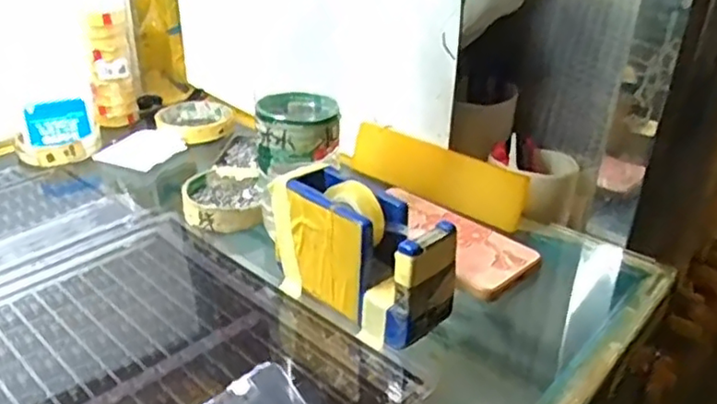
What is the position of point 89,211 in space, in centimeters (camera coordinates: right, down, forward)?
(-23.8, 0.9, 56.4)

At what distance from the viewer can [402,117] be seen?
63.0 centimetres

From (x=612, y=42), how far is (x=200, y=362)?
0.443 metres

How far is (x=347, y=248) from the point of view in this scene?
1.358ft

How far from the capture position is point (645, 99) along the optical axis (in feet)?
1.605

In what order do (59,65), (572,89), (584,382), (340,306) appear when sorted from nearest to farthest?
(584,382) < (340,306) < (572,89) < (59,65)

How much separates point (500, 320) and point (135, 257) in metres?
0.422

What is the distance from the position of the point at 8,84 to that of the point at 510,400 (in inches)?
25.81

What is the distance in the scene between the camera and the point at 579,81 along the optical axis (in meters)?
0.621

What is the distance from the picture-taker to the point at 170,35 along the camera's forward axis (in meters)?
0.835

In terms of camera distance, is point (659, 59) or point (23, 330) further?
point (659, 59)

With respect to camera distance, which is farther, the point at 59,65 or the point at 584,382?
the point at 59,65

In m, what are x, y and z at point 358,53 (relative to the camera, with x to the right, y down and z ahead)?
(0.000, -0.151, 0.653)

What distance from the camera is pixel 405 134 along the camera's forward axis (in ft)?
2.060

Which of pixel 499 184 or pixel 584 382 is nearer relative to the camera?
pixel 584 382

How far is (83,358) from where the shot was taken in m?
0.400

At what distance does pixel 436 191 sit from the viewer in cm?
61.4

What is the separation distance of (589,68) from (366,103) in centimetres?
22.0

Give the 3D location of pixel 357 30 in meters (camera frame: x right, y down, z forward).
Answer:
(-0.001, -0.173, 0.646)

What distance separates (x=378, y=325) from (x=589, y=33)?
35.8 cm

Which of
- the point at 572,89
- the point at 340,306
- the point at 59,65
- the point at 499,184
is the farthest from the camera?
the point at 59,65

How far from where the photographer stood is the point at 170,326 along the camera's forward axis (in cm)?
43.0

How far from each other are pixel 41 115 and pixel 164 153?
0.129 m
